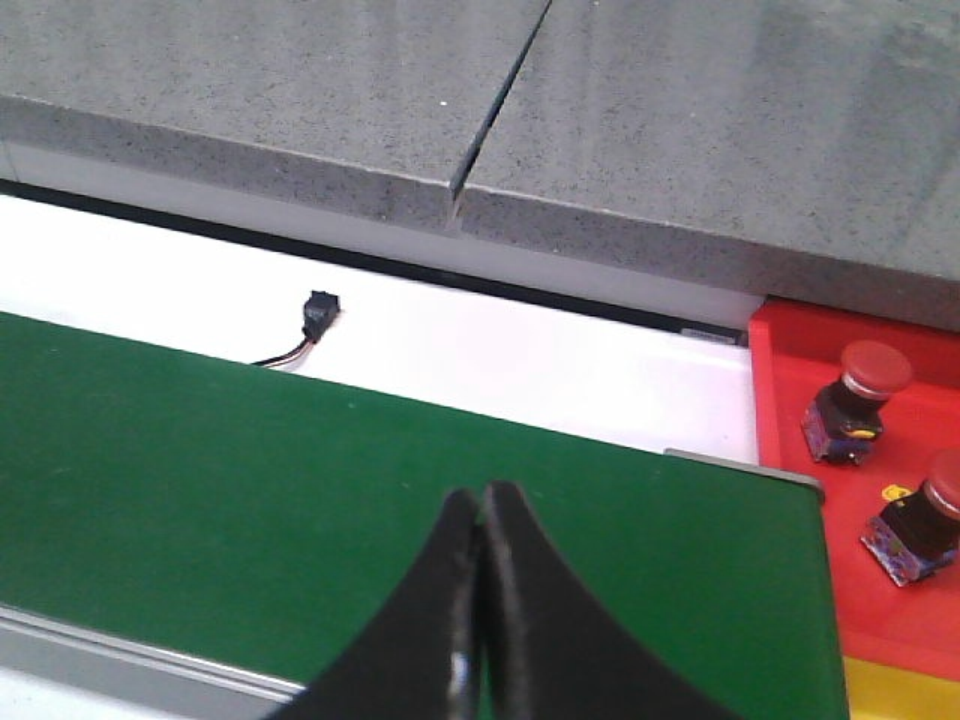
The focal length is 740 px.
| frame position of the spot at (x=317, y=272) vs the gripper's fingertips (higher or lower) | higher |
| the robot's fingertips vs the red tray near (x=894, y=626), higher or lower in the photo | higher |
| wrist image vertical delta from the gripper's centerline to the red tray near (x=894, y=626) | down: 0.20 m |
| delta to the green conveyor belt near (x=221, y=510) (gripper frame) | left: 0.12 m / down: 0.11 m / forward: 0.18 m |
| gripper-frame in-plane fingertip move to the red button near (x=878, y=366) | right: 0.22 m / down: 0.09 m |
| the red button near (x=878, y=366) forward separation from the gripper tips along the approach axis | 0.29 m |
